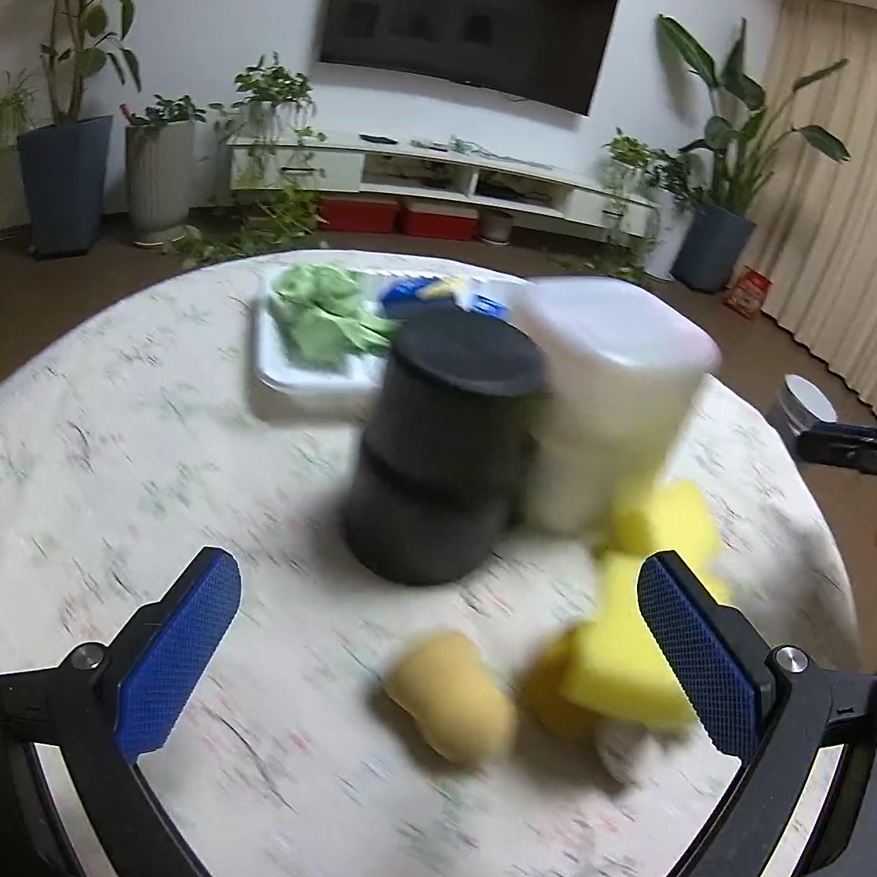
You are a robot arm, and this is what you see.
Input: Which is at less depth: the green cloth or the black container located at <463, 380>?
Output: The black container, it seems.
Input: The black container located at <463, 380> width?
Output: roughly 6 cm
